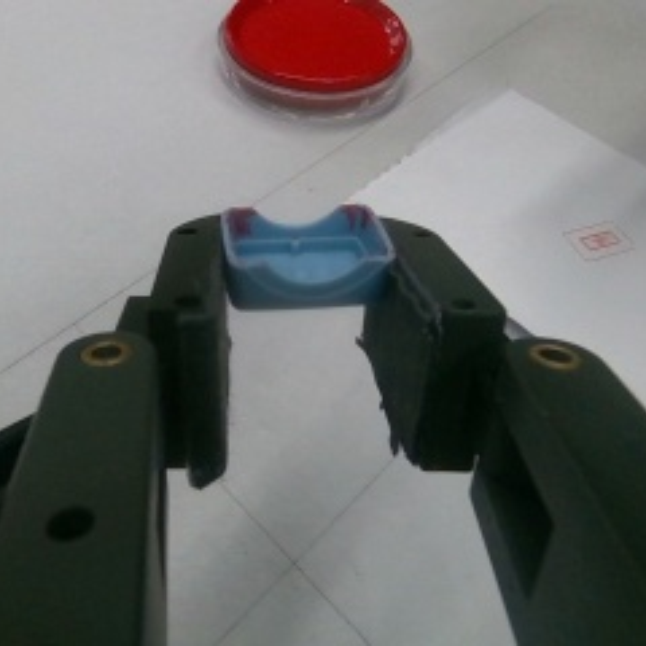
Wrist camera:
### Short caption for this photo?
Robot gripper holding a blue object

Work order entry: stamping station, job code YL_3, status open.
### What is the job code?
The job code is YL_3.

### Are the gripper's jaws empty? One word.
No

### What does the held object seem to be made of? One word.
Plastic

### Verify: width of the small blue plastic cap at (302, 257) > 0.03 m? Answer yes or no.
No.

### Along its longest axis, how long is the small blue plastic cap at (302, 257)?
0.024 m.

